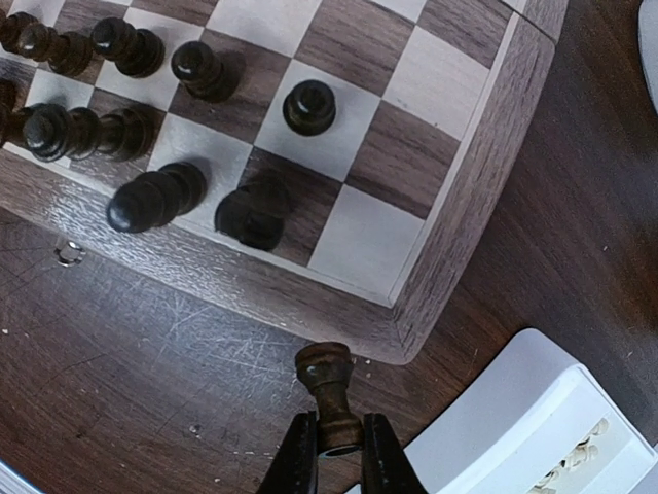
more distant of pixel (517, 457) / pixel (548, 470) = pixel (517, 457)
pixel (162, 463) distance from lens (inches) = 6
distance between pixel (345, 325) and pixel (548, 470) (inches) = 7
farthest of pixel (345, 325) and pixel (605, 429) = pixel (605, 429)
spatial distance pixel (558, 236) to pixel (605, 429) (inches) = 7
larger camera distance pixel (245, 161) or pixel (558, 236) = pixel (558, 236)
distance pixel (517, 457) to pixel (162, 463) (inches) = 9
